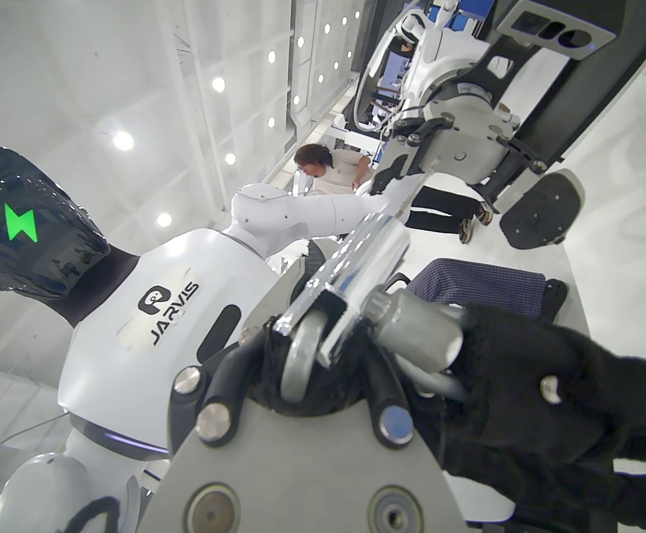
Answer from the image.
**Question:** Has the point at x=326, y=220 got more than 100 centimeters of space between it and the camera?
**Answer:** no

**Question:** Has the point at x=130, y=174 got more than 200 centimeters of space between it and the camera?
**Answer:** yes

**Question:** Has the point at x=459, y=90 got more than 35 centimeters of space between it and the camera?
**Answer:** no

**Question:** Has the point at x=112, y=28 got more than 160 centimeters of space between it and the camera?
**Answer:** yes

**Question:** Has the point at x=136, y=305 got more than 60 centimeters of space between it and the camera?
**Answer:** no

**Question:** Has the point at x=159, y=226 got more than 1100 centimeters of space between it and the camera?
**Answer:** no

